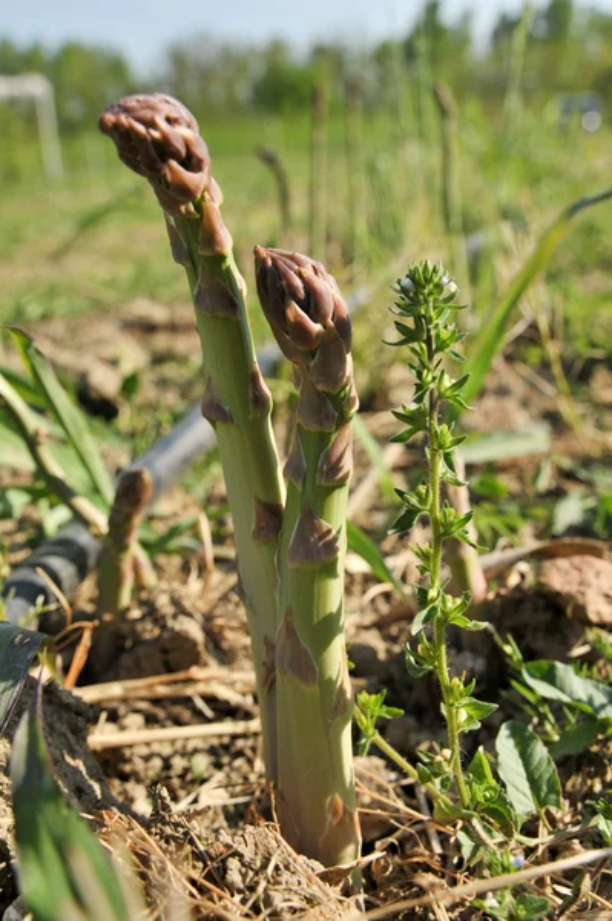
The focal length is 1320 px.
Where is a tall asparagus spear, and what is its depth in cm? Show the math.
Position in the image: (224, 352)
Opposite edges: (160, 94), (275, 771)
Apparent size = sqrt((275 - 160)**2 + (771 - 94)**2) = 687 px
True size ~ 17.0 cm
Distance = focal length * true size / apparent size = 1320 * 17.0 / 687 = 32.7 cm
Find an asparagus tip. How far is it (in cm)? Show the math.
Position in the image: (161, 148)
Opposite edges: (123, 97), (197, 212)
Apparent size = sqrt((197 - 123)**2 + (212 - 97)**2) = 137 px
True size ~ 3.2 cm
Distance = focal length * true size / apparent size = 1320 * 3.2 / 137 = 30.8 cm
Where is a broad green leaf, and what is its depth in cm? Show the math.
Position in the image: (65, 413)
Opposite edges: (16, 327), (112, 498)
Apparent size = sqrt((112 - 16)**2 + (498 - 327)**2) = 196 px
True size ~ 7.3 cm
Distance = focal length * true size / apparent size = 1320 * 7.3 / 196 = 49.2 cm
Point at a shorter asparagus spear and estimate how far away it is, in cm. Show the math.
Position in the image: (315, 561)
Opposite edges: (306, 257), (319, 860)
Apparent size = sqrt((319 - 306)**2 + (860 - 257)**2) = 603 px
True size ~ 14.9 cm
Distance = focal length * true size / apparent size = 1320 * 14.9 / 603 = 32.6 cm
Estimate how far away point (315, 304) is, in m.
0.302
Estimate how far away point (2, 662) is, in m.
0.337
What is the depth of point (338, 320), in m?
0.305
